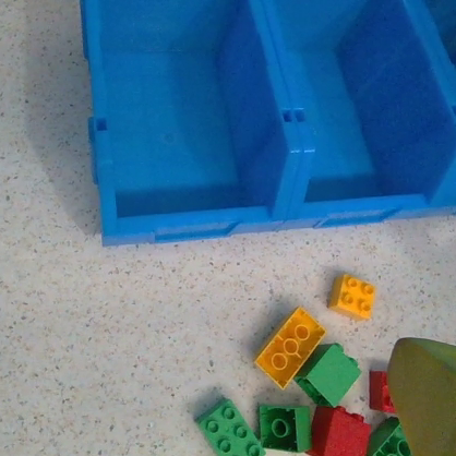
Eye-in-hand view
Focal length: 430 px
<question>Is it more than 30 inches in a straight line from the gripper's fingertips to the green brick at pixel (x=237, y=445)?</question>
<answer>no</answer>
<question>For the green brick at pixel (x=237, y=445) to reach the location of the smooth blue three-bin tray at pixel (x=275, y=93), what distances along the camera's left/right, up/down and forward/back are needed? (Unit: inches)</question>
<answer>right by 1.2 / up by 10.7 / forward by 0.5</answer>
